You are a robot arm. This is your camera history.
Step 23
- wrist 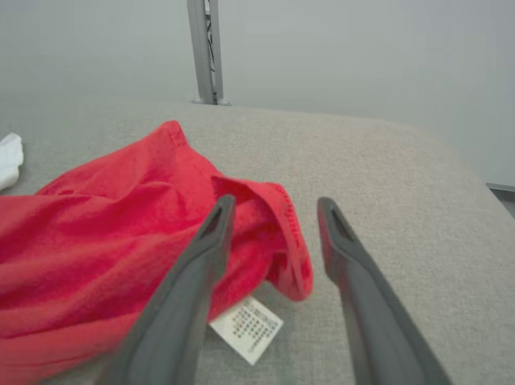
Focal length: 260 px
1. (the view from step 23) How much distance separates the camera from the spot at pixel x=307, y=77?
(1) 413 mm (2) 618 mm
2
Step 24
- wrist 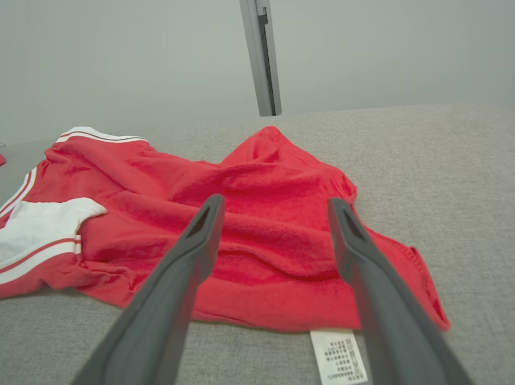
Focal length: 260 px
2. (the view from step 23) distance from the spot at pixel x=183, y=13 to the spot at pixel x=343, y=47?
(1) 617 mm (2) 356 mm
2
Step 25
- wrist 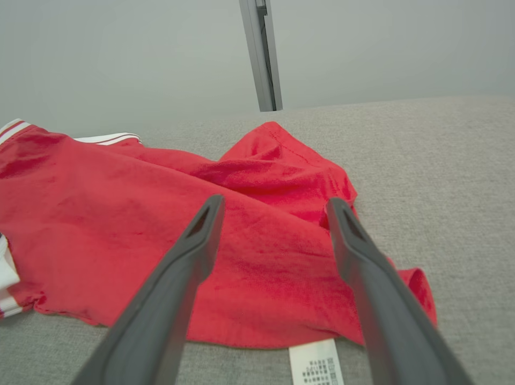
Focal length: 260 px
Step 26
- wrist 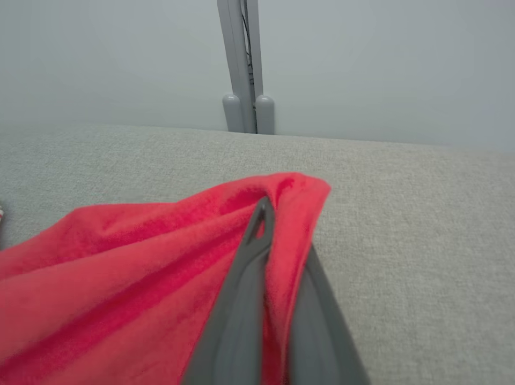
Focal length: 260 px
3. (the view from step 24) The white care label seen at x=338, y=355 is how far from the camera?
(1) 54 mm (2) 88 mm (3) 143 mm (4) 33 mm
3
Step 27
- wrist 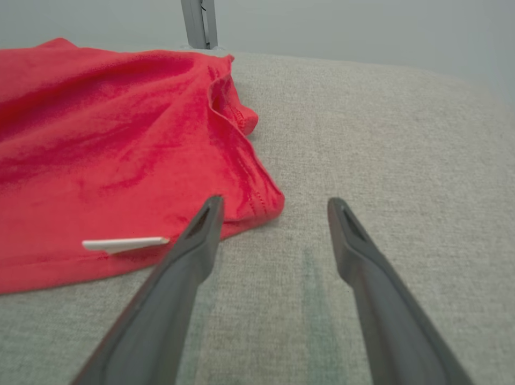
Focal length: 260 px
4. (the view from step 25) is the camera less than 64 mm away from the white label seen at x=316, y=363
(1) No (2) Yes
1
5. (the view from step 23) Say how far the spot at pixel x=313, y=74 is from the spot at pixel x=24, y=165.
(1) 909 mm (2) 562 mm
2
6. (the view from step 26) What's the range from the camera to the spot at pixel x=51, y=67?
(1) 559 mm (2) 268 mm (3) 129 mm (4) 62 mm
1
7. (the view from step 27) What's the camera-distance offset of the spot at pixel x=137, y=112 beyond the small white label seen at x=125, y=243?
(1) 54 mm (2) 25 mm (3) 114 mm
1
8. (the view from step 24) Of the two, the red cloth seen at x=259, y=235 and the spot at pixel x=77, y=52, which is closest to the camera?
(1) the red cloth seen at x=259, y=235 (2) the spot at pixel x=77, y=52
1
